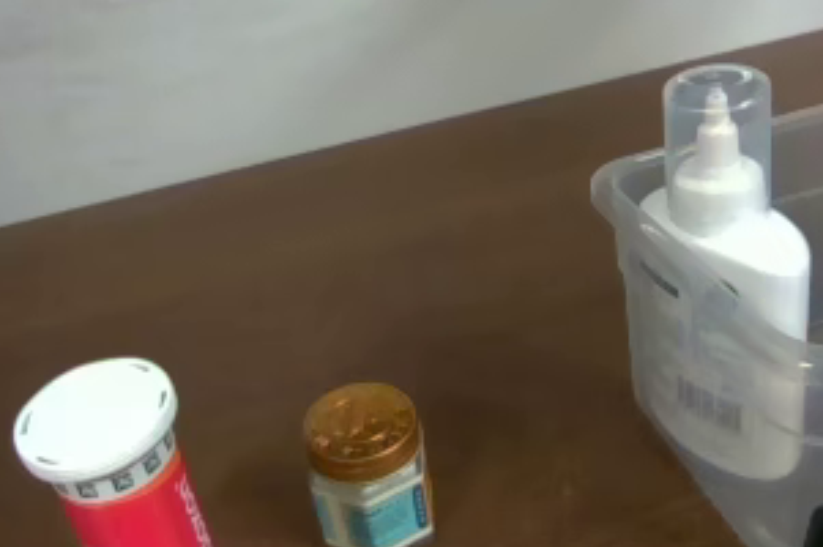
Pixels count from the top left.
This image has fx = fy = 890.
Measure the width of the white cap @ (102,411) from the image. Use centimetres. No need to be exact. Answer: Looks like 3 centimeters.
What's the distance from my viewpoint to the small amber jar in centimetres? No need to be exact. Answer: The camera is 30 centimeters from the small amber jar.
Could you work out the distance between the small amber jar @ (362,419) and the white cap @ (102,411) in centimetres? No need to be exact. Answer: Around 13 centimeters, point to point.
